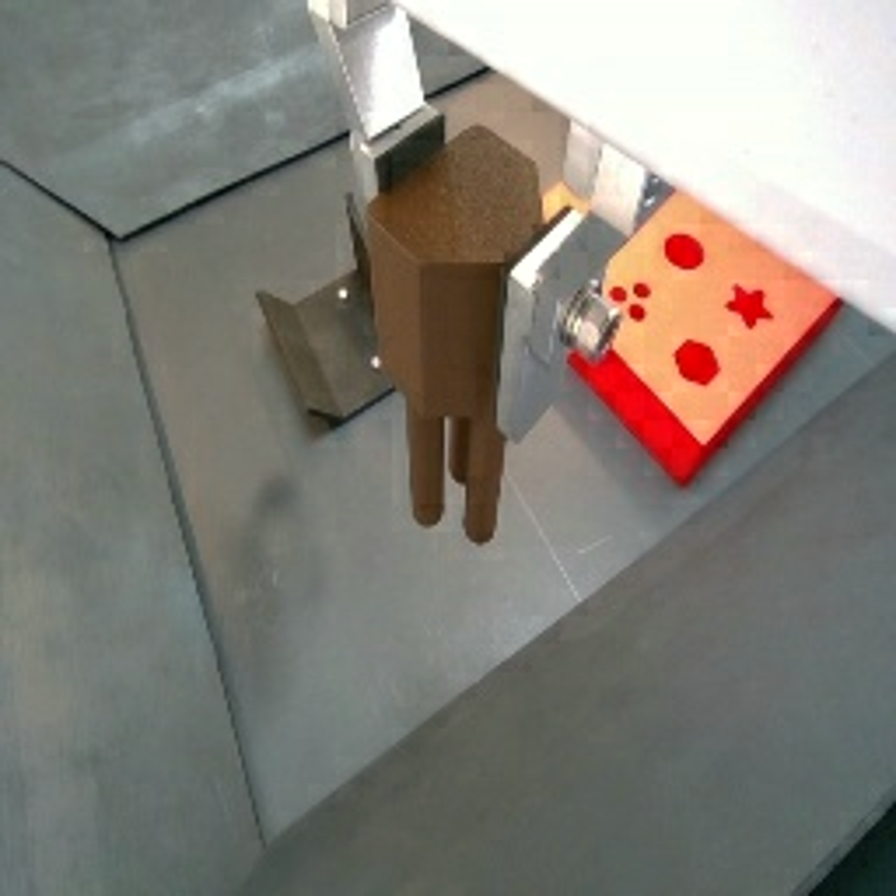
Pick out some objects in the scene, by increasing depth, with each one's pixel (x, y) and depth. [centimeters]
1. red shape-sorting board: [715, 320], 45.0 cm
2. dark metal bracket: [327, 348], 51.3 cm

